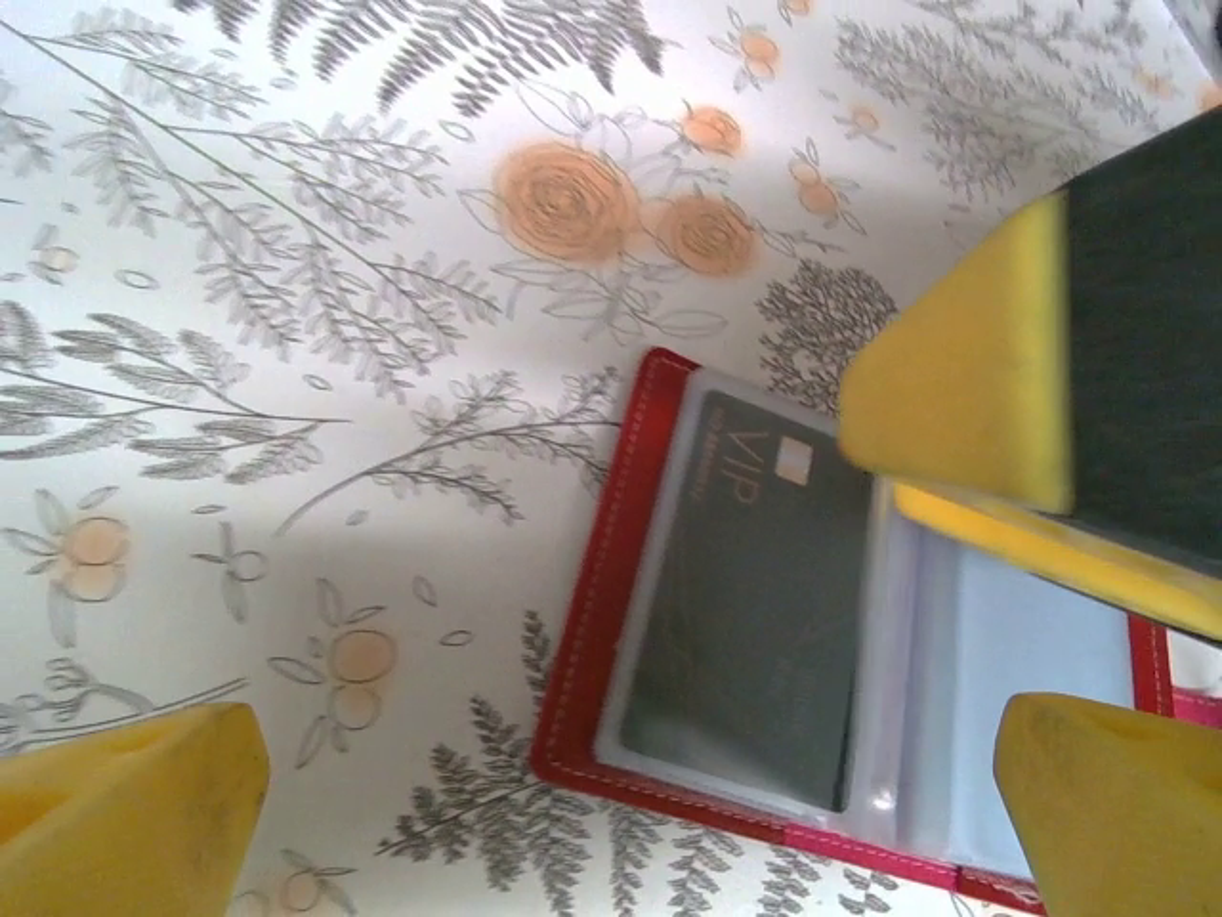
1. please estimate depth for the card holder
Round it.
6 inches
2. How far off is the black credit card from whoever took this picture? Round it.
7 inches
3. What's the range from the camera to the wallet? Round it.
7 inches
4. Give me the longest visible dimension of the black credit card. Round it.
4 inches
